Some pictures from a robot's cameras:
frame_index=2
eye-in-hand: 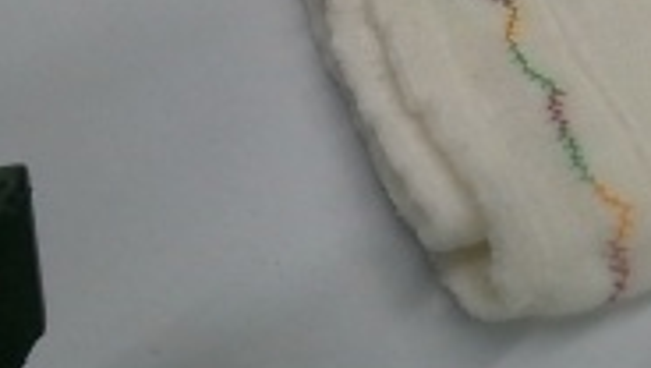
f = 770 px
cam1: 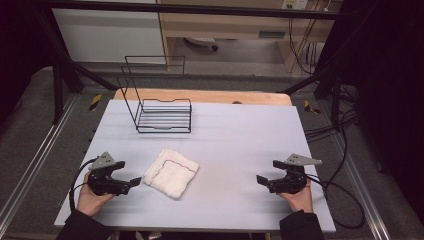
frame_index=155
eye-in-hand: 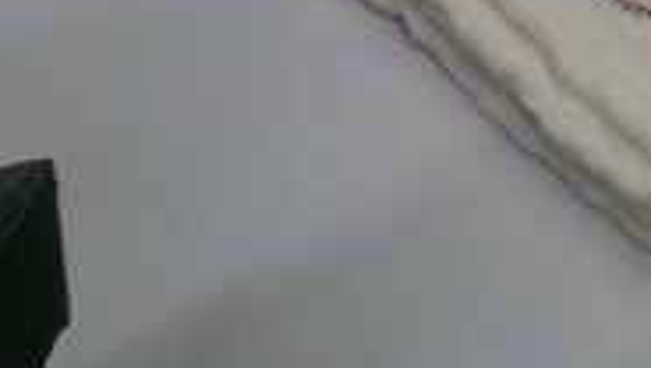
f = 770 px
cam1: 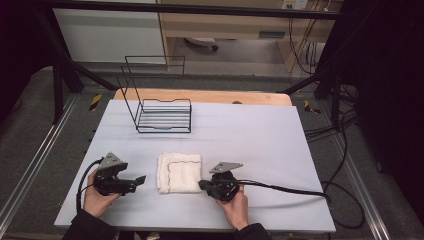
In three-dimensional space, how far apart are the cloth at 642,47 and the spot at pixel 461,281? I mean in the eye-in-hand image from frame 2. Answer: Straight line: 70 millimeters.
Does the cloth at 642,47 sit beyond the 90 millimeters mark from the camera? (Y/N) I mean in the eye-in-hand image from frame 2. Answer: Y
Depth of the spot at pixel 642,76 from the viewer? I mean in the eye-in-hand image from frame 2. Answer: Around 168 millimeters.
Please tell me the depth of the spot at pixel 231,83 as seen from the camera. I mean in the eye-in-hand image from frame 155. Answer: The spot at pixel 231,83 sits about 162 millimeters away.
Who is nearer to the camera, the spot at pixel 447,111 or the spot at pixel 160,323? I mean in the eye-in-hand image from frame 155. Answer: The spot at pixel 160,323, by the look of it.
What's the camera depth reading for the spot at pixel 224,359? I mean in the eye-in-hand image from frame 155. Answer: It's about 133 millimeters away.
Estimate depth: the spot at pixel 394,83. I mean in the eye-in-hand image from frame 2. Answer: The spot at pixel 394,83 sits about 167 millimeters away.
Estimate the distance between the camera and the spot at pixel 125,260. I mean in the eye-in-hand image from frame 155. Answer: Depth: 140 millimeters.
